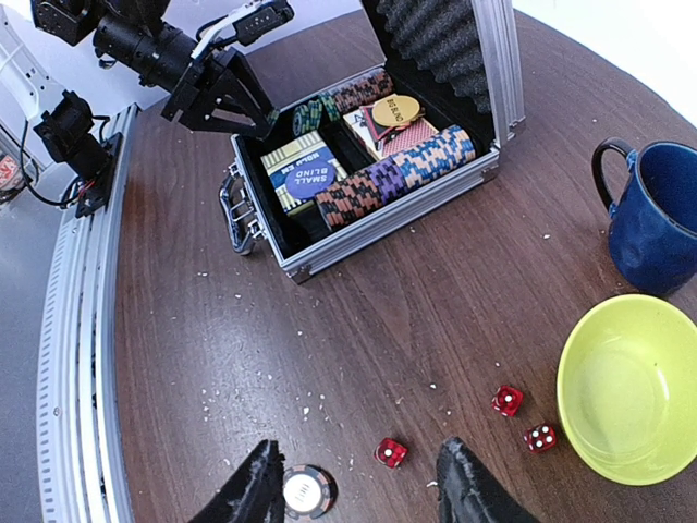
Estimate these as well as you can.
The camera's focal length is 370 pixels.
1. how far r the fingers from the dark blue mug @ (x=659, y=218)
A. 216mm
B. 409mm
A. 216mm
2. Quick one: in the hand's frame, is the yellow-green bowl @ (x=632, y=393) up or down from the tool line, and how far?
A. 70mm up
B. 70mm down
B. 70mm down
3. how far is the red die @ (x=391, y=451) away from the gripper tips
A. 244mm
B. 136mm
B. 136mm
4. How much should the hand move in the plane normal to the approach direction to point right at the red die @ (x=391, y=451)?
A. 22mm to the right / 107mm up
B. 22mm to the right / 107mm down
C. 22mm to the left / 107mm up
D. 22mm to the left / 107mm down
B. 22mm to the right / 107mm down
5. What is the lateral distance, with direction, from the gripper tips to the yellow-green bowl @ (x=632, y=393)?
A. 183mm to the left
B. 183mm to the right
B. 183mm to the right
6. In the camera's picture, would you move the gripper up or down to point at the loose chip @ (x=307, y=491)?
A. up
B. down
B. down
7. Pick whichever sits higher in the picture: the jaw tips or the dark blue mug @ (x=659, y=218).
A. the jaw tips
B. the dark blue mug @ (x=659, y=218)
B. the dark blue mug @ (x=659, y=218)
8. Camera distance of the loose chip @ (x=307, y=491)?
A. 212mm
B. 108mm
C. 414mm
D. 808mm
A. 212mm
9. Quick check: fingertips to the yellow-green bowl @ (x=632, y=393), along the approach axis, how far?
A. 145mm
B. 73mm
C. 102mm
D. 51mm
B. 73mm
